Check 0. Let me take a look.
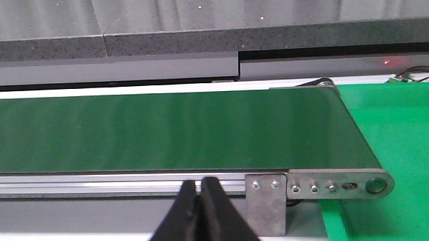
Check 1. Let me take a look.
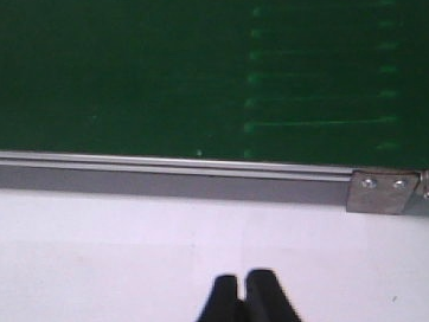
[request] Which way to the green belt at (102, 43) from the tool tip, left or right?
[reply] left
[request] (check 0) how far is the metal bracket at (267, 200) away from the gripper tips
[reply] approx. 195 millimeters
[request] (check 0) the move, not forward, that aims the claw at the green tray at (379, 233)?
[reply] 153 millimeters to the right and 136 millimeters down
